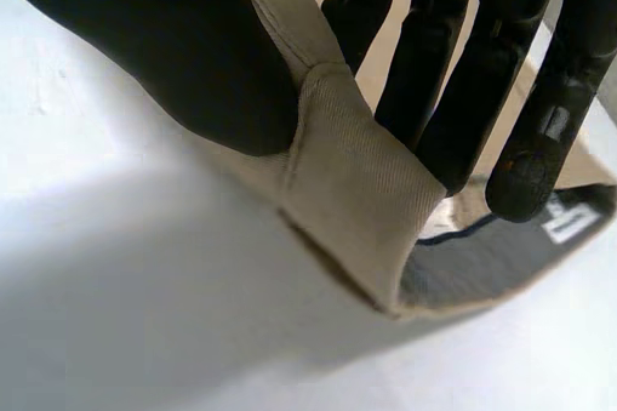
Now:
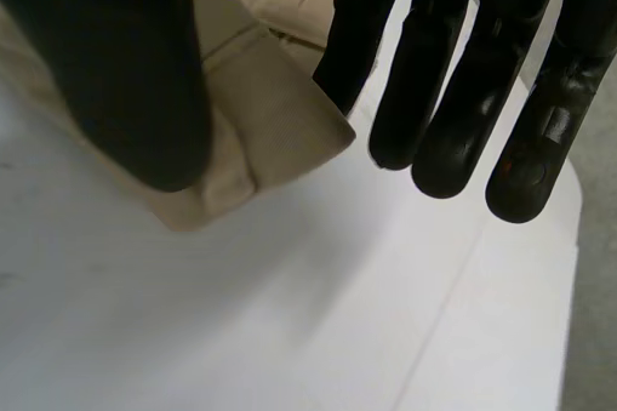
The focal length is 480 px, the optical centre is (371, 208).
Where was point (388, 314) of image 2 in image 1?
out of view
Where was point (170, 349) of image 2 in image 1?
out of view
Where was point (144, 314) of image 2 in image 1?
out of view
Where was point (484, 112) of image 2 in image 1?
moved
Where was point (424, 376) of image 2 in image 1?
out of view
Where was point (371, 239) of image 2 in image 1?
out of view
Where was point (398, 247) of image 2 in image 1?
out of view
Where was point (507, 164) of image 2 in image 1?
on the gripper
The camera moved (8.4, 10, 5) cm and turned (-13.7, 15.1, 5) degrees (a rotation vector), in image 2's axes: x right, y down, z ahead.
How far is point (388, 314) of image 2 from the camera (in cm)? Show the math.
Same point in image 1: out of view, so can't triangulate
Depth by eye ≈ 23.6 cm
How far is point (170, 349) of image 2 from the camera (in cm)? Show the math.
Same point in image 1: out of view, so can't triangulate
Depth by eye ≈ 15.4 cm
